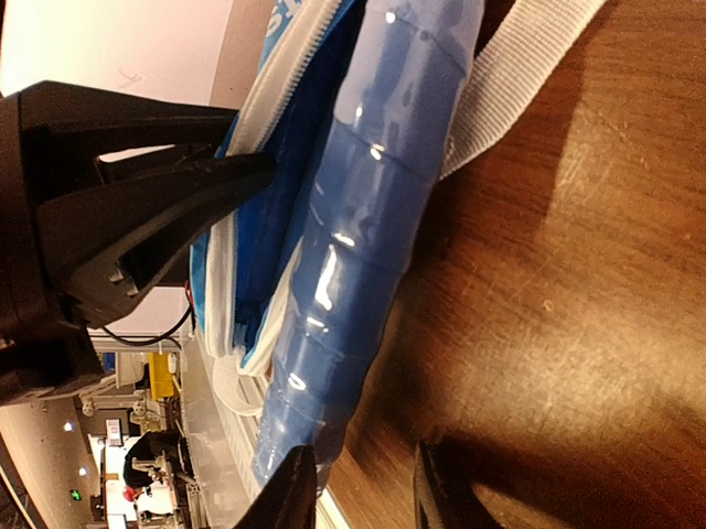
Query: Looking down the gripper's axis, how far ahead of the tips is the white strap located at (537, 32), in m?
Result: Something like 0.018 m.
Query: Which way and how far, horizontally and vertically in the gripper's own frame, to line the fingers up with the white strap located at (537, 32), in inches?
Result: It's 1.5 in right and 4.2 in up in the gripper's frame.
